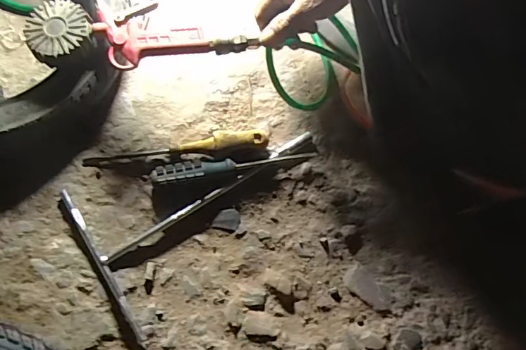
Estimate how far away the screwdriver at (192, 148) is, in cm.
54.0
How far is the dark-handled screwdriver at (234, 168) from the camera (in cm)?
53.4
